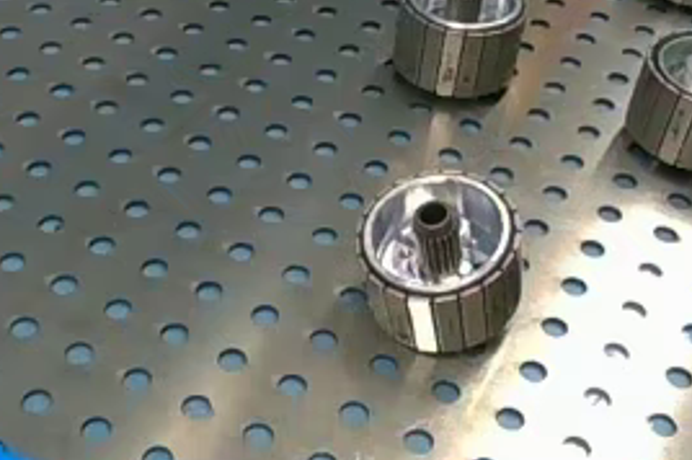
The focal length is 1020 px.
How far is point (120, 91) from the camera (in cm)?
32.2
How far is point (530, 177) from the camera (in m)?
0.31
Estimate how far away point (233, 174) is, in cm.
29.9
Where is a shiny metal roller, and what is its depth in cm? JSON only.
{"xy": [463, 16], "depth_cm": 32.7}
